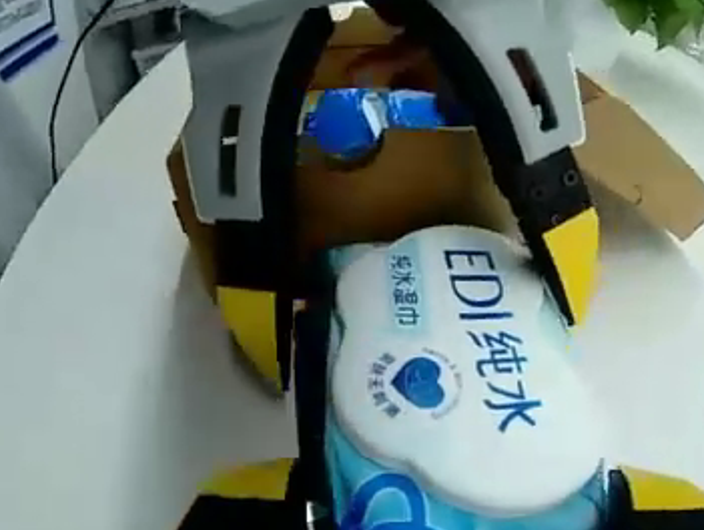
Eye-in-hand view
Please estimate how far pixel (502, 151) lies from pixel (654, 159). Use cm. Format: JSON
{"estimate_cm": 11.1}

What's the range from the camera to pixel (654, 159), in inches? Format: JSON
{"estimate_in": 6.4}

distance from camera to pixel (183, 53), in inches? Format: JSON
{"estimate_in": 24.0}

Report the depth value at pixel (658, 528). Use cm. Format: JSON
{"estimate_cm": 5.5}

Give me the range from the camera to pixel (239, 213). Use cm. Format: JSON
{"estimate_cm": 12.5}

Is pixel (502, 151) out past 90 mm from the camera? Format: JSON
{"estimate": true}

